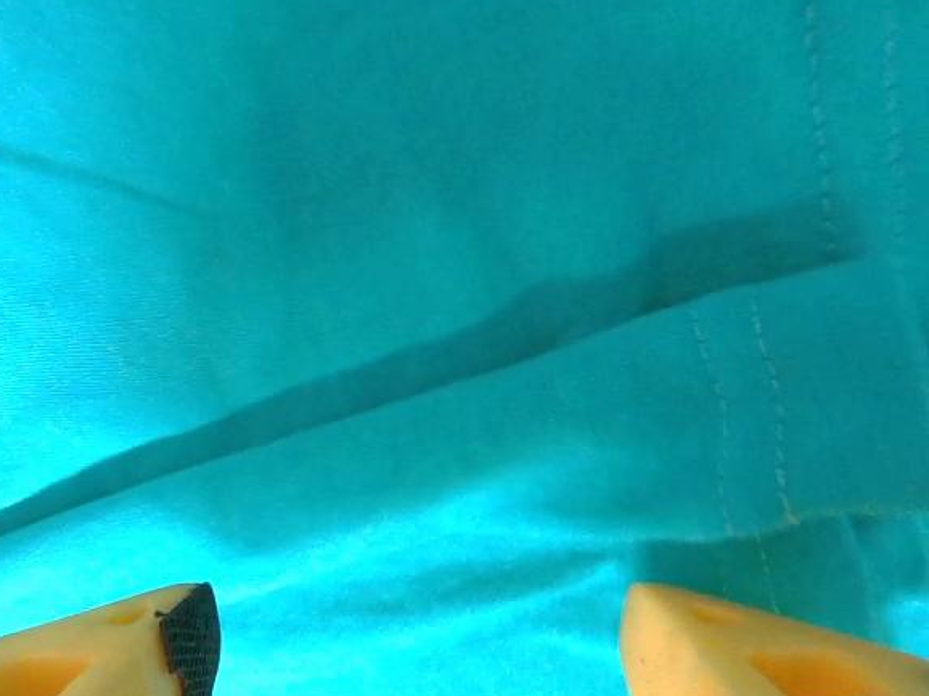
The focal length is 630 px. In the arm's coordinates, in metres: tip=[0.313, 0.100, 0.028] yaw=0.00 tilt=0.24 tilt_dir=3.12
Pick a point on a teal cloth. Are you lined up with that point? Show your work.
Teal cloth: pixel (417, 317)
Spot straight below the gripper: (436, 558)
Gap right in the image ≈ -0.005 m
Gap up in the image ≈ 0.040 m
Image right, in the arm's axes = (cos(yaw), sin(yaw)) = (cos(0.00), sin(0.00)) = (1.000, 0.000)
Image up, in the arm's axes = (-sin(yaw), cos(yaw)) = (0.000, 1.000)
Move = gap right * image right + gap up * image up = -0.005 * (1.000, 0.000) + 0.040 * (0.000, 1.000) = (-0.005, 0.040) m
Goal = tip + move = (0.313, 0.100) + (-0.005, 0.040) = (0.308, 0.140) m
Distance to move = sqrt((-0.005)^2 + 0.040^2) = 0.040 m
Lined up (within 0.02 m)? 0.040 >= 0.02, so no
